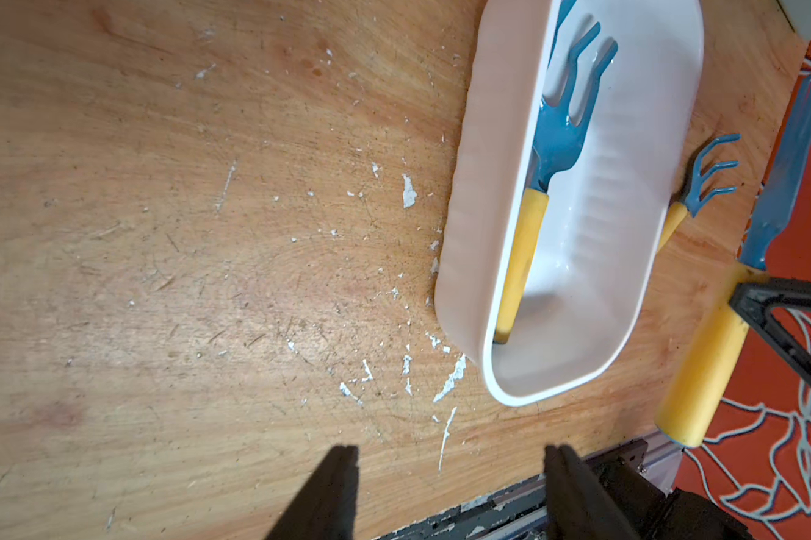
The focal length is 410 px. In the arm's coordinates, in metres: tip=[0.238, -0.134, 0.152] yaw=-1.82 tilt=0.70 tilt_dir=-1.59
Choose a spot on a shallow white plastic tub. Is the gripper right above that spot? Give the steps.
Shallow white plastic tub: at (612, 196)
Spot straight below the gripper: (264, 270)
Error right in the image ≈ 0.249 m
Error up in the image ≈ 0.002 m
Image right, in the arm's axes = (cos(yaw), sin(yaw)) = (cos(-1.82), sin(-1.82)) = (-0.247, -0.969)
Image up, in the arm's axes = (-sin(yaw), cos(yaw)) = (0.969, -0.247)
Move = error right × image right + error up × image up = 0.249 × (-0.247, -0.969) + 0.002 × (0.969, -0.247) = (-0.060, -0.242) m
Goal = tip + move = (0.238, -0.134) + (-0.060, -0.242) = (0.178, -0.376) m
Distance to move = √((-0.060)² + (-0.242)²) = 0.249 m
Lined up (within 0.02 m)? 0.249 ≥ 0.02, so no
